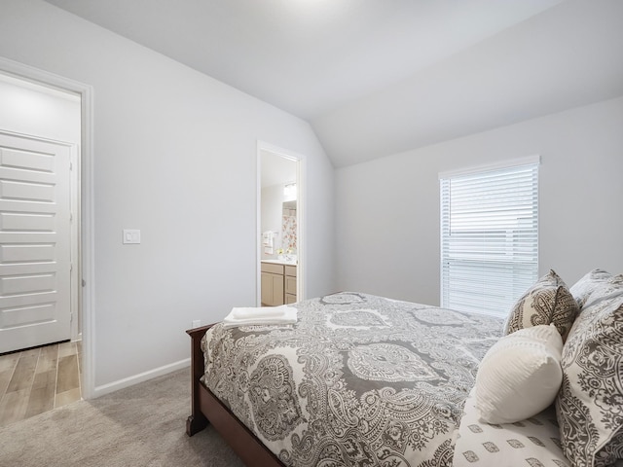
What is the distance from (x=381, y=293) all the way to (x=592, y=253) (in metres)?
2.06

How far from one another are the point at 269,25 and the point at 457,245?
9.11 feet

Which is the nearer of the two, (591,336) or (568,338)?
(591,336)

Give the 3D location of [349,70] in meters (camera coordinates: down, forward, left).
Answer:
(-1.54, 2.57, -0.36)

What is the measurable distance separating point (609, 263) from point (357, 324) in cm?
220

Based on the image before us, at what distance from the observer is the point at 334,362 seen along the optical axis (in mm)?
1144

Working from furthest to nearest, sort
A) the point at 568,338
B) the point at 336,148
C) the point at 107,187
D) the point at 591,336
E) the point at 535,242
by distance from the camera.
the point at 336,148 > the point at 535,242 > the point at 107,187 > the point at 568,338 > the point at 591,336

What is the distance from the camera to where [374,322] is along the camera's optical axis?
1681 millimetres

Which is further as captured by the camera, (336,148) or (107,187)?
(336,148)

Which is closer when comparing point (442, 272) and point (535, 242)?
point (535, 242)

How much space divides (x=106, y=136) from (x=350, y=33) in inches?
80.4

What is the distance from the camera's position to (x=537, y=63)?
217cm

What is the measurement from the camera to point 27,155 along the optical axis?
110 inches

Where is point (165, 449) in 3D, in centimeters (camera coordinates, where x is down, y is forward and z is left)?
(120, 150, 81)

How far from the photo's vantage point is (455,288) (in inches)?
120

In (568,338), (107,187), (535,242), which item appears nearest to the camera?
(568,338)

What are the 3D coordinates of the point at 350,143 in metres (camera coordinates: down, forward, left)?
(-1.22, 3.66, -0.53)

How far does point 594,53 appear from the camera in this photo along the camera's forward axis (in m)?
2.00

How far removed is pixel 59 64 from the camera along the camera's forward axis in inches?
74.8

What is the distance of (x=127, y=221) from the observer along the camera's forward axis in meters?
2.19

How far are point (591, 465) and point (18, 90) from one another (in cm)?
457

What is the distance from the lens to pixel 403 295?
341cm

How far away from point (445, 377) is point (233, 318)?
1.12m
